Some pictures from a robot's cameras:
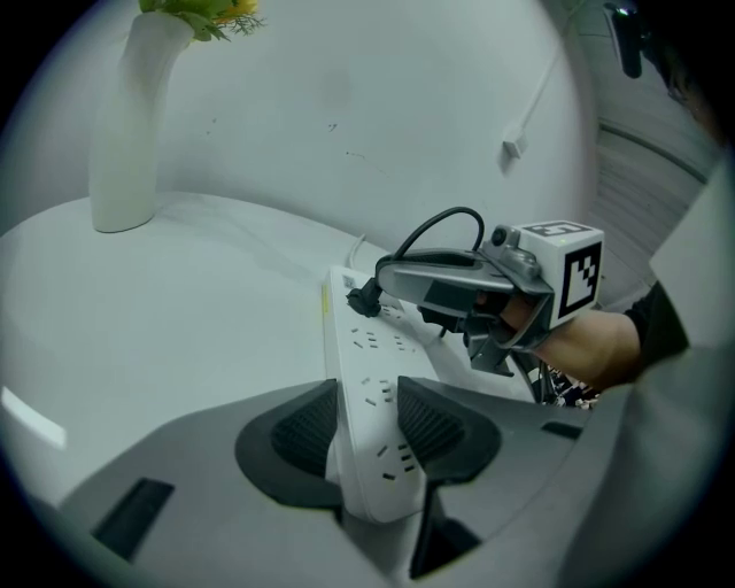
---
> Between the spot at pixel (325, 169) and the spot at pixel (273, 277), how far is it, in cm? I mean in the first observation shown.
31.0
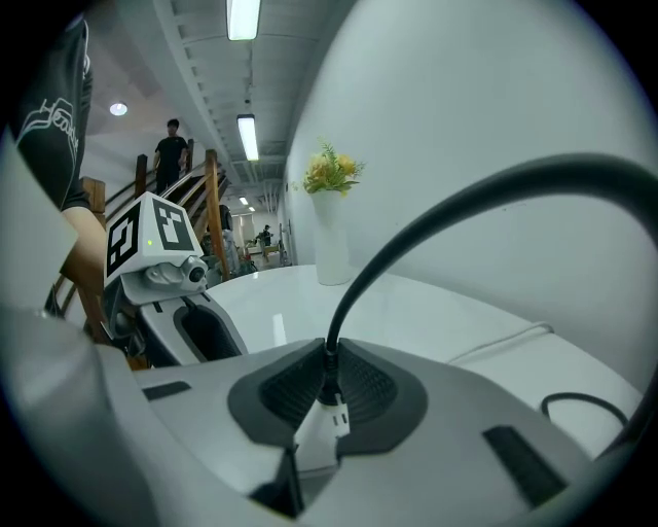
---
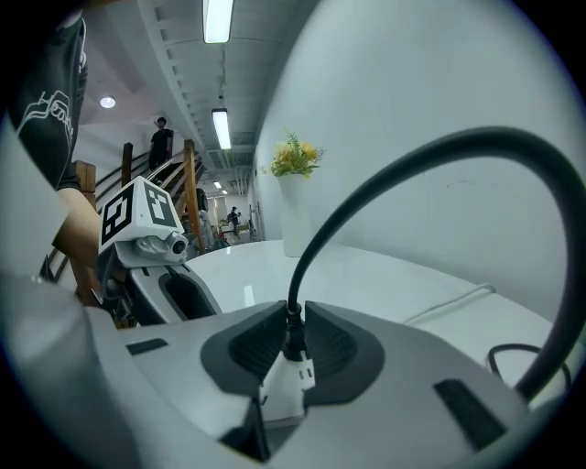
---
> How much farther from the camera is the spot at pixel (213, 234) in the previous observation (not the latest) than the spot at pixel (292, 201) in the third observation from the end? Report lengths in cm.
167.9
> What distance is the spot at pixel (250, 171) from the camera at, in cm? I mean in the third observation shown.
339.6
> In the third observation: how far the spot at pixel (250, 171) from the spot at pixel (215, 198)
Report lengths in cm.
120.2
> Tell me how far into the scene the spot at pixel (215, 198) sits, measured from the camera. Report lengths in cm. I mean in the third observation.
342.6
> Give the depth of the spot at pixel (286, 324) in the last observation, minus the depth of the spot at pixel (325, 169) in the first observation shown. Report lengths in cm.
-23.8
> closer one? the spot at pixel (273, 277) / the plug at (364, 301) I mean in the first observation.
plug at (364, 301)
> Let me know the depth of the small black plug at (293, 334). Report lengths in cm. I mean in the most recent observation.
10.4
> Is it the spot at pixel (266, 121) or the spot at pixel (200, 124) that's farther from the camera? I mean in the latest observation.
spot at pixel (200, 124)
